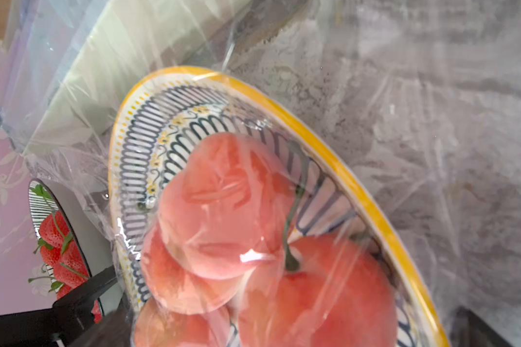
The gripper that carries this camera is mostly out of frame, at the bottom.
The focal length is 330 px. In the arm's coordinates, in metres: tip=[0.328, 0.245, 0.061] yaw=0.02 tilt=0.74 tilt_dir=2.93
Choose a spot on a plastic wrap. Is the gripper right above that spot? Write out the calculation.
Plastic wrap: at (490, 22)
Where the gripper would land: (368, 251)
Offset right in the image ≈ 0.029 m
Offset up in the image ≈ 0.079 m
Image right, in the arm's axes = (cos(yaw), sin(yaw)) = (cos(0.02), sin(0.02)) = (1.000, 0.020)
Image up, in the arm's axes = (-sin(yaw), cos(yaw)) = (-0.020, 1.000)
Move = offset right × image right + offset up × image up = 0.029 × (1.000, 0.020) + 0.079 × (-0.020, 1.000) = (0.027, 0.080) m
New position = tip + move = (0.328, 0.245) + (0.027, 0.080) = (0.355, 0.325) m
Length of the move = √(0.027² + 0.080²) = 0.084 m
Lined up (within 0.02 m)? 0.084 ≥ 0.02, so no
